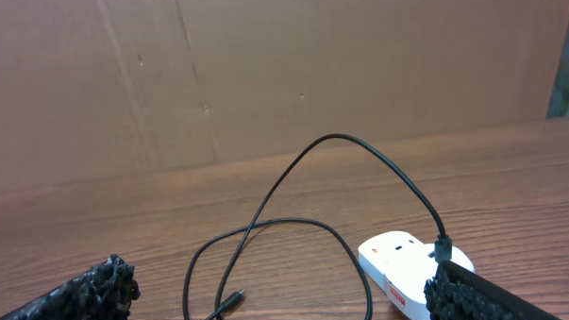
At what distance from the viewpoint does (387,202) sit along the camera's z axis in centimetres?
43.1

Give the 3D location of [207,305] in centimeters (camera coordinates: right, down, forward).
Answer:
(-8.1, 15.2, 31.8)

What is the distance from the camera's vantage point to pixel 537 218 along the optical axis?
355mm

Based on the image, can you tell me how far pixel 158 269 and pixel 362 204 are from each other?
0.285 meters

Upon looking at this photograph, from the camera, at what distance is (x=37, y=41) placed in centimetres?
56.7

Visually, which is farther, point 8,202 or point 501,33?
point 8,202

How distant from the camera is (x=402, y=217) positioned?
0.397 m

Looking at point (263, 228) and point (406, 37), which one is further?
point (406, 37)

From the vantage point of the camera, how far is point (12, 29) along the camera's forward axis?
1.839 ft

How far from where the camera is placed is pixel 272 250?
379 mm

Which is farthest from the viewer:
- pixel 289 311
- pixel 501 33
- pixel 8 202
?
pixel 8 202

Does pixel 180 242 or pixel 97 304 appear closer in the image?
pixel 97 304

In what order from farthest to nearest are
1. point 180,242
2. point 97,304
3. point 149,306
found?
point 180,242, point 149,306, point 97,304

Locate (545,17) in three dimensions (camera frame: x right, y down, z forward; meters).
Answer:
(0.452, -0.246, 0.524)

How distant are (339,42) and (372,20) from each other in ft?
0.219

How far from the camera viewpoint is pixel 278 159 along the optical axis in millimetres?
621

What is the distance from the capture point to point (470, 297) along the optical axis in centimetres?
7.6

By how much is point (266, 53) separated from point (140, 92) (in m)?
0.261

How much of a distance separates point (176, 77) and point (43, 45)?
9.83 inches

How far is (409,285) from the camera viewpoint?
23.6 centimetres

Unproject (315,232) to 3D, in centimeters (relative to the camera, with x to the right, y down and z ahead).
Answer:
(4.1, 9.4, 39.7)

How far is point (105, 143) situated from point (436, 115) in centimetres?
68.2

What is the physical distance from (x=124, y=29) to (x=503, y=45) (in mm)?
685
